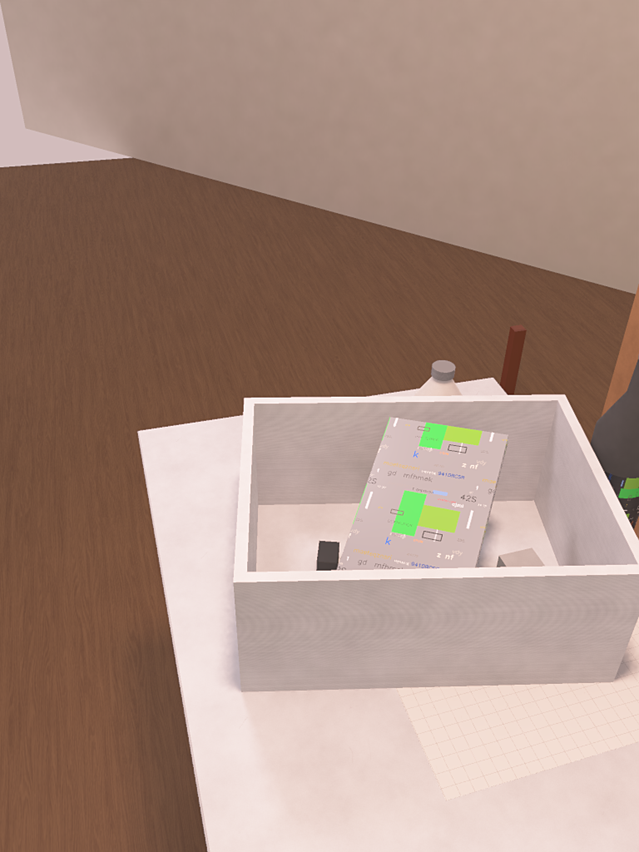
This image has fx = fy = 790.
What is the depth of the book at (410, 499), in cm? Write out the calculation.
Physical span ≈ 14.2 cm
Edges: (365, 488), (488, 519)
Span in pixels = √((488 − 365)² + (519 − 488)²) = 127 px
Depth = focal length × physical span ÷ span in pixels = 790 × 14.2 ÷ 127 = 88.3 cm
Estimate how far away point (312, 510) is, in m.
1.06
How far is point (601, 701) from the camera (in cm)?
83.8
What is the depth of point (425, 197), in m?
3.97
